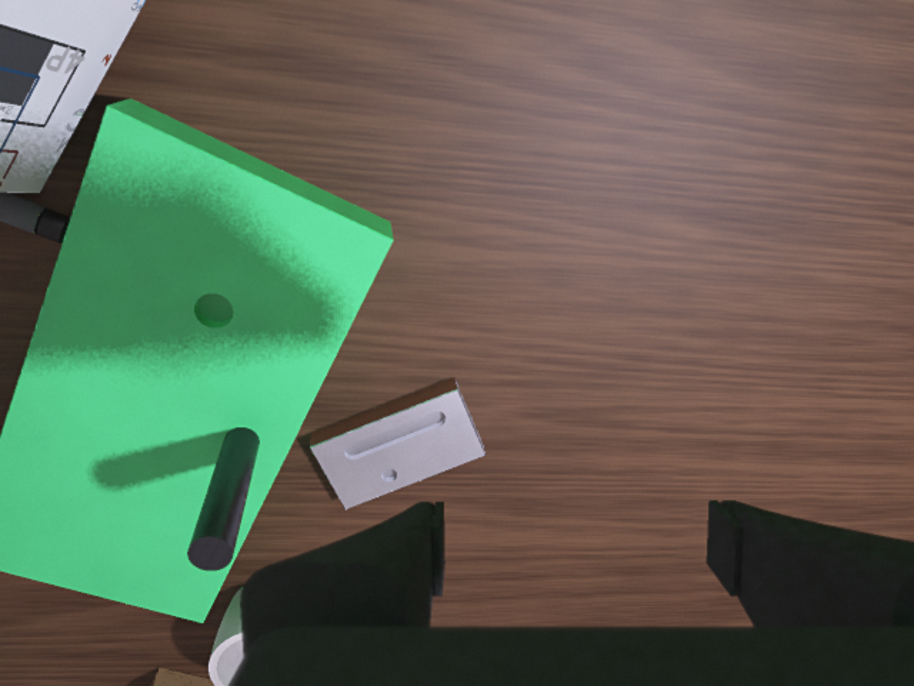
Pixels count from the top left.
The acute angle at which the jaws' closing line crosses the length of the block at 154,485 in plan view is 61°.
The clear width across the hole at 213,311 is 15 mm.
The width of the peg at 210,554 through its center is 15 mm.
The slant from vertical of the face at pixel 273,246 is 90°.
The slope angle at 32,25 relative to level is 69°.
